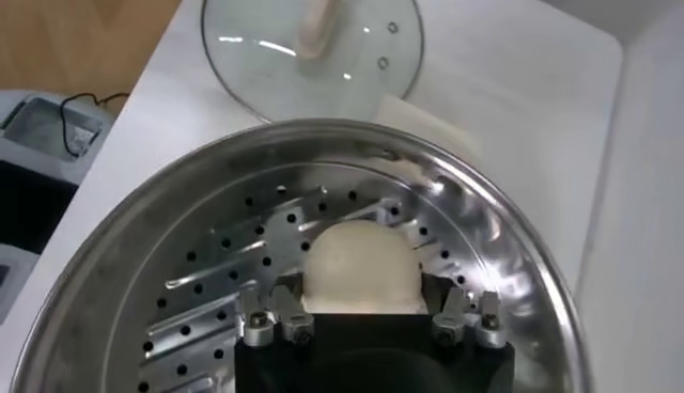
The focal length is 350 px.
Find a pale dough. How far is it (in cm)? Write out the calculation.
Location: (360, 267)
Endpoints: (304, 267), (420, 267)
Span in the image = 420 - 304 = 116 px
Actual span ≈ 7.6 cm
Depth = focal length × actual span / span in the image = 350 × 7.6 / 116 = 22.9 cm
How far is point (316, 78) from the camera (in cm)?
43.6
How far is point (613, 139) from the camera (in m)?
0.486
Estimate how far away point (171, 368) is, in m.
0.232
